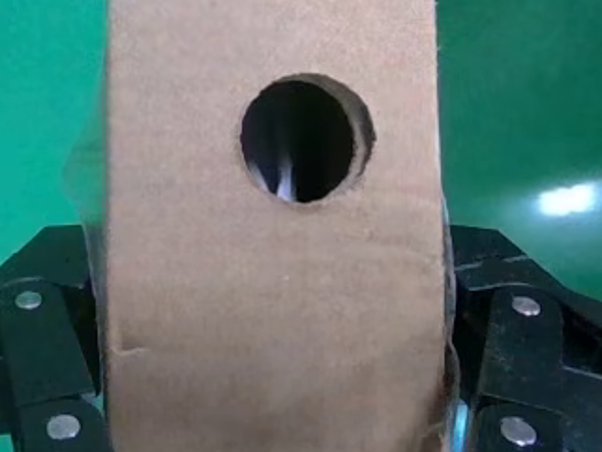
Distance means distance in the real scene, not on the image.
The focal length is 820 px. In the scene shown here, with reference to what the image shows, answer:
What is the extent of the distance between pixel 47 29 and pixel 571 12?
0.660m

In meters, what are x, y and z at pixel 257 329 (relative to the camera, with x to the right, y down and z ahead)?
(-0.006, 0.014, 0.117)

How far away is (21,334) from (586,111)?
0.952m

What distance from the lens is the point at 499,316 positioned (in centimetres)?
11.9

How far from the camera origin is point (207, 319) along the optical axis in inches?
4.53

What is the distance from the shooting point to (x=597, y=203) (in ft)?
3.166

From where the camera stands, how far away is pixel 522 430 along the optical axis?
0.314 feet

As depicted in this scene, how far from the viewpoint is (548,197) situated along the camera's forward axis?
93.8cm

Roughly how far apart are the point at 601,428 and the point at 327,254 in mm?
45

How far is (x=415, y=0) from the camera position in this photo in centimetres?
12.0

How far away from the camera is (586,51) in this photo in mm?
982

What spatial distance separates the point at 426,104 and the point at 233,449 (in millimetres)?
57

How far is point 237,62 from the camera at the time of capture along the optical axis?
11.5 cm

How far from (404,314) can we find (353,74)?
0.116 feet

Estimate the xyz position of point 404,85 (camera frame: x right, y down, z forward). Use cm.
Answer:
(1.5, -2.1, 12.0)

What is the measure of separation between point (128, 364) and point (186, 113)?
1.41 inches

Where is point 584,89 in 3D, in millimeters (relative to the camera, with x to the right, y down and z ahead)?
(326, -160, 977)

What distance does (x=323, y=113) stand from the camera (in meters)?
0.123
